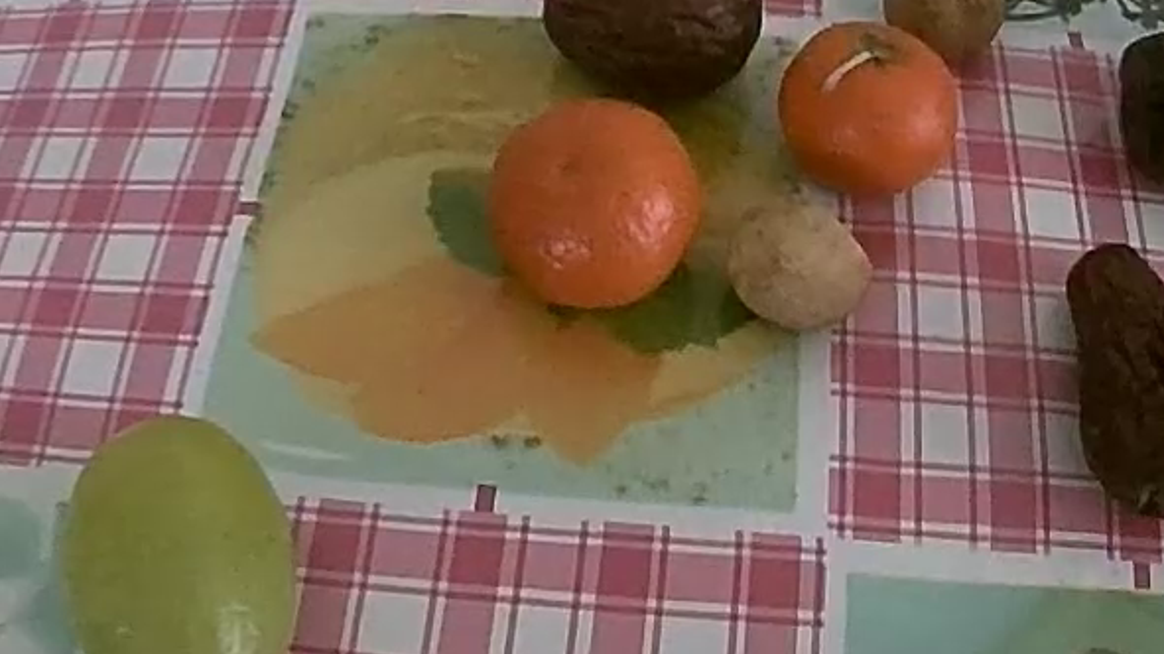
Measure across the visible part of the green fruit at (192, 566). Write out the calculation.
Real size ≈ 3.8 cm
Opposite edges: (63, 590), (291, 548)
Size in pixels = √((291 − 63)² + (590 − 548)²) = 232 px
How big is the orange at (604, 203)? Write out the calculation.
Real size ≈ 3.9 cm
Opposite edges: (487, 203), (702, 203)
Size in pixels = 702 − 487 = 215 px
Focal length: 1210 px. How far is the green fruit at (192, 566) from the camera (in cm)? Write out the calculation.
Depth = focal length × real size ÷ size in pixels = 1210 × 3.8 ÷ 232 = 19.8 cm
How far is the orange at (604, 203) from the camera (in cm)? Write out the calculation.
Depth = focal length × real size ÷ size in pixels = 1210 × 3.9 ÷ 215 = 21.9 cm
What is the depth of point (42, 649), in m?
0.214
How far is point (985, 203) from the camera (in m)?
0.237
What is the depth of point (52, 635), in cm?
21.5
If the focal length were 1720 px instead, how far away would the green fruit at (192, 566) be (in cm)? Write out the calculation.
Depth = focal length × real size ÷ size in pixels = 1720 × 3.8 ÷ 232 = 28.2 cm
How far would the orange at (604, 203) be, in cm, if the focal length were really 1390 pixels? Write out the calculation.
Depth = focal length × real size ÷ size in pixels = 1390 × 3.9 ÷ 215 = 25.2 cm
